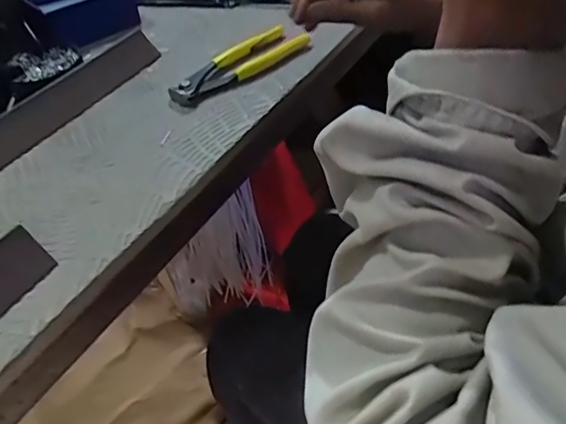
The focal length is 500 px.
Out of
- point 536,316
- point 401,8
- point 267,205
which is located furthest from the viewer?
point 267,205

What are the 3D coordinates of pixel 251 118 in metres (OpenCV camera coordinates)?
(-0.028, -0.083, 0.439)

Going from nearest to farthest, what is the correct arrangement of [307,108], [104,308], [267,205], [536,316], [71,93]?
[536,316] < [104,308] < [71,93] < [307,108] < [267,205]

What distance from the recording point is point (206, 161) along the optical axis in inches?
15.84

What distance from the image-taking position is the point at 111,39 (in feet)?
1.982

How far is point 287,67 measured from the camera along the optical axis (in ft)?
1.642

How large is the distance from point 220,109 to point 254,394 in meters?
0.287

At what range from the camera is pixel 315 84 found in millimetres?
519

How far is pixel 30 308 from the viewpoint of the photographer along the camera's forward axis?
0.311 metres

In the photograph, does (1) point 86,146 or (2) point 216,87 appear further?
(2) point 216,87

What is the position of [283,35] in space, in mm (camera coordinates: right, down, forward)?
(0, -193, 540)

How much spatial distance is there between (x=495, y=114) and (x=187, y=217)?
27.0cm

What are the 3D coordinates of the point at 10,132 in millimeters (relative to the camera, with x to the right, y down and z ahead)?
(-234, -68, 426)

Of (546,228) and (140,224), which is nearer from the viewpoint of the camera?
(546,228)

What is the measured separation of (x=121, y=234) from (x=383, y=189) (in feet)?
0.706

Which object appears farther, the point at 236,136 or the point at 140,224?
the point at 236,136

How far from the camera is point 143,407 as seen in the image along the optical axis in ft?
3.136

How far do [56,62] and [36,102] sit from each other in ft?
0.333

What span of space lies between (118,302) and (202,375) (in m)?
0.716

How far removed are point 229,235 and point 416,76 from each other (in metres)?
0.723

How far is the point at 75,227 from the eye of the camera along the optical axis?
1.177 feet

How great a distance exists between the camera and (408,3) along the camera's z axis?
39.2 centimetres

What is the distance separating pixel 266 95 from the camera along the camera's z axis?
0.467m
